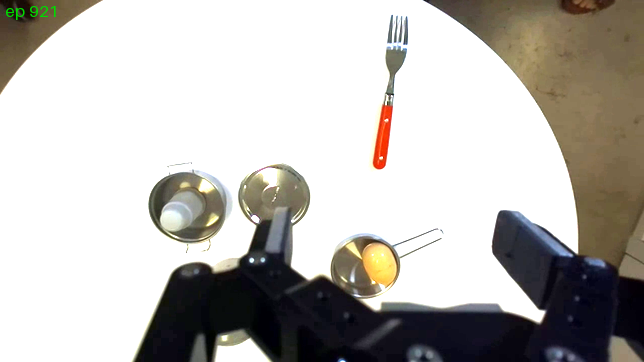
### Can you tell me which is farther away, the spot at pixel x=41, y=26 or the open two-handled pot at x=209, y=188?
the spot at pixel x=41, y=26

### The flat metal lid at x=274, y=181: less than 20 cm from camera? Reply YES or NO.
NO

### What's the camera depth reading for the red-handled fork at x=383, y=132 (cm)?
47.9 cm

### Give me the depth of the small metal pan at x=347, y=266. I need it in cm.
52.6 cm

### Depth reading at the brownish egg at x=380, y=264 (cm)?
49.8 cm

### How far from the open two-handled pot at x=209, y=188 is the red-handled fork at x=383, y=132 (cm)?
24.1 cm

